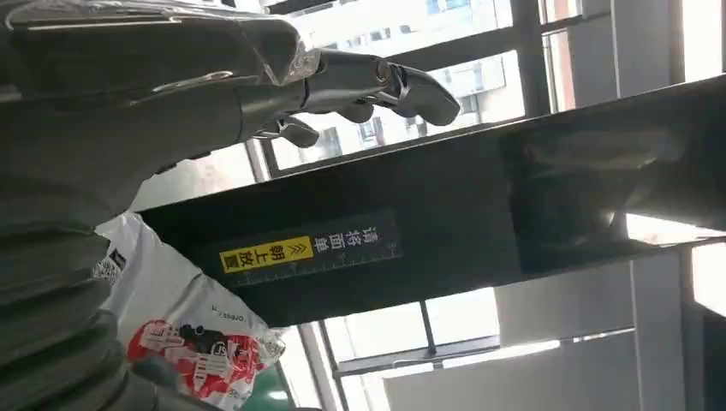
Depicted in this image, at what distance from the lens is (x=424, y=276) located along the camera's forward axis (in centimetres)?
34.3

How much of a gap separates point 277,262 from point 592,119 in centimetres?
31.0

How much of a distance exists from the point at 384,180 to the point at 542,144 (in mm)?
140

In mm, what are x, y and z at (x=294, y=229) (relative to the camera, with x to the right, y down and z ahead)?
(-71, 21, 346)

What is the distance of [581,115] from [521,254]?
0.131m

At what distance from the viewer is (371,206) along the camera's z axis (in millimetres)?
336

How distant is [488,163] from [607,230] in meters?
0.127

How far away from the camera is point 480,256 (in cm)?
33.6

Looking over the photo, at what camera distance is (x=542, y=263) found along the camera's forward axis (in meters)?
0.336

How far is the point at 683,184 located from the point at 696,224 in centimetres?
4.1

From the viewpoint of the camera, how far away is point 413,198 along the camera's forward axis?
0.332 m

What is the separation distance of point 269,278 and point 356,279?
0.086 m

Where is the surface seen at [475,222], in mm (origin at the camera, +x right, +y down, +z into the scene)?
(96, 13, 331)

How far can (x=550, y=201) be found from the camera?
32.5 centimetres

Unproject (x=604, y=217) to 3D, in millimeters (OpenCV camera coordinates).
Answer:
(212, 9, 328)

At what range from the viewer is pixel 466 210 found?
1.082 ft

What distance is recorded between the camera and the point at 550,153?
12.52 inches

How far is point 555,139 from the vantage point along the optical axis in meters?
0.316
